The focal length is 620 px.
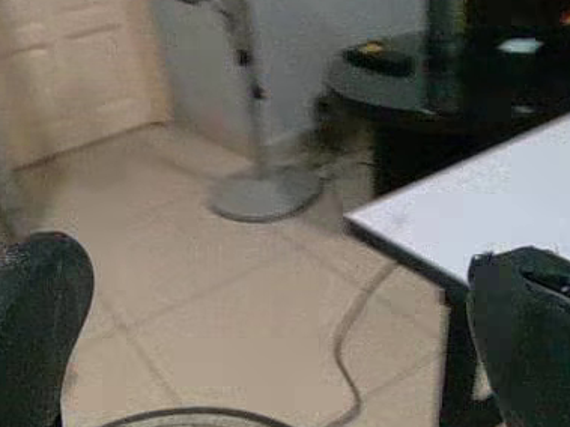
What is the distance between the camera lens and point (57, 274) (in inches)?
3.02

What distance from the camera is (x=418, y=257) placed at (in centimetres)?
43.5

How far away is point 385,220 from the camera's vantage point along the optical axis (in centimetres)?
48.1

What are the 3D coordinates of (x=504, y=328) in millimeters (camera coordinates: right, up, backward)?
(31, -16, -90)

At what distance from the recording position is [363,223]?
1.575 feet

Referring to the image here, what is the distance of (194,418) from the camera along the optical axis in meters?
0.589

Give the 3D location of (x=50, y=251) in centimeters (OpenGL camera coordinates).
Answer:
(-3.1, -0.5, -8.0)

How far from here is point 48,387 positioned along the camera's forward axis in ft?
0.256

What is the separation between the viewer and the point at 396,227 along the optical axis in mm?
470

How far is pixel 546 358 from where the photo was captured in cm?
8.0

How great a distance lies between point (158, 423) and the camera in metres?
0.582
